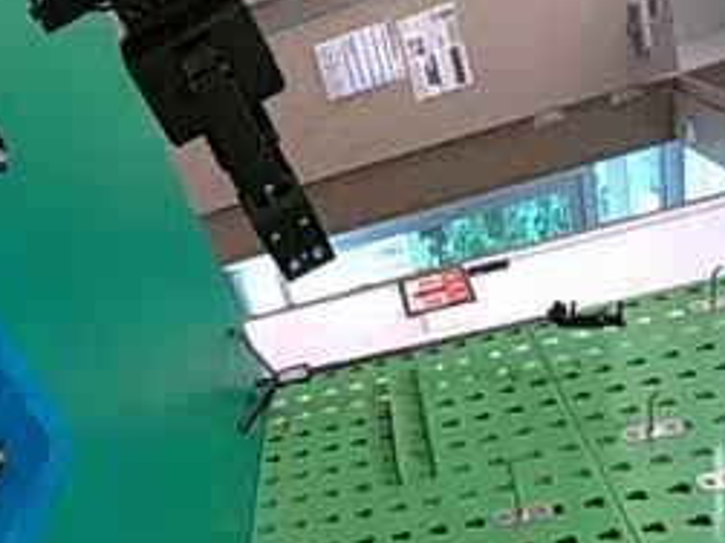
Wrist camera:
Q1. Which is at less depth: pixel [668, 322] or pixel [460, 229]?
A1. Pixel [668, 322]

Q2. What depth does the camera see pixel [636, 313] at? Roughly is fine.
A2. 1.14 metres

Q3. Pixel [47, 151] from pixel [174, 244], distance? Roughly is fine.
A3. 0.33 metres

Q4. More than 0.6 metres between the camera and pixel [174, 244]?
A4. Yes

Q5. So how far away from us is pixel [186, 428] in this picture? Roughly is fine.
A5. 0.80 metres

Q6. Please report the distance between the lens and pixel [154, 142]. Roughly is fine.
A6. 1.05 metres

